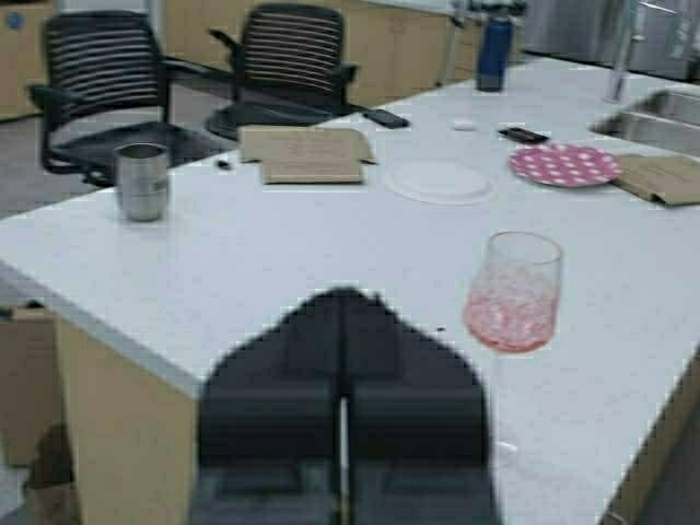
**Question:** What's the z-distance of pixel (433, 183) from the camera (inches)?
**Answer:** 51.2 in

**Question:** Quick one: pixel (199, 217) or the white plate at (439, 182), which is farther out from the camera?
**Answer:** the white plate at (439, 182)

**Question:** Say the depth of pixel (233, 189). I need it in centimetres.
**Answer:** 121.2 cm

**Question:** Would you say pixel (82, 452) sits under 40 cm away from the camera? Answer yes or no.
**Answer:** no

